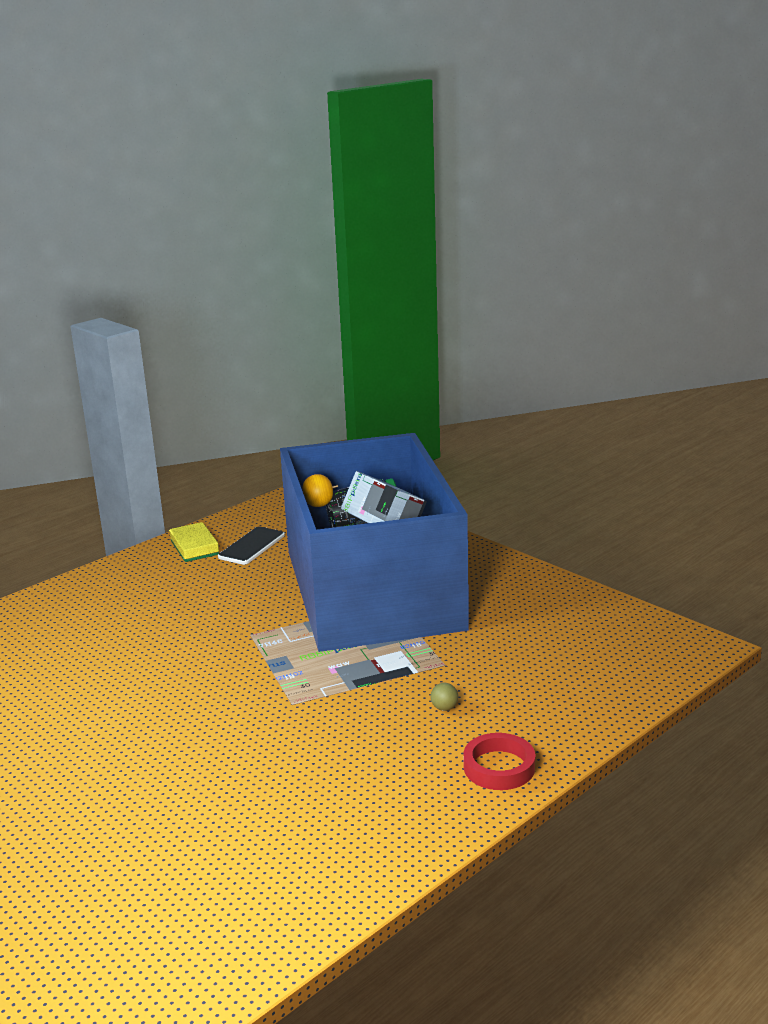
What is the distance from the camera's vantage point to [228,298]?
4503mm

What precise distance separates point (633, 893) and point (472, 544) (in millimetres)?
823

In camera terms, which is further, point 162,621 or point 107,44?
point 107,44

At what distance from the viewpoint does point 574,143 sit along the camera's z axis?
15.261 feet

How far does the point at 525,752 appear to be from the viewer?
5.554 feet

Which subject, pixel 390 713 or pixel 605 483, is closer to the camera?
pixel 390 713

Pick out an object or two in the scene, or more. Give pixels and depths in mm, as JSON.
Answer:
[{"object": "ball", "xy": [444, 696], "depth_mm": 1805}, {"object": "box", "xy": [380, 500], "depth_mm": 2049}]

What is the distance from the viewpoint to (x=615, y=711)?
1810 millimetres

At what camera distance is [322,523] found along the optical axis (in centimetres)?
231.1

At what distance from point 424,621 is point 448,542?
0.15 metres

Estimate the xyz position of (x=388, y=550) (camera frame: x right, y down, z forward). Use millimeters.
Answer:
(7, 63, 1945)

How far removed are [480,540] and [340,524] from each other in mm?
314

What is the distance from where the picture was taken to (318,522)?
2.31m

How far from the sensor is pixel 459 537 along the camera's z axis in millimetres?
1962

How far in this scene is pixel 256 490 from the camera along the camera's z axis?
14.583 ft

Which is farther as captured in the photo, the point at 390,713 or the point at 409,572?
the point at 409,572

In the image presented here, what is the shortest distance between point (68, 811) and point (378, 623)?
59.7 centimetres

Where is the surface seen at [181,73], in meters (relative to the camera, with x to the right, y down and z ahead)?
(-0.702, -1.520, 4.140)
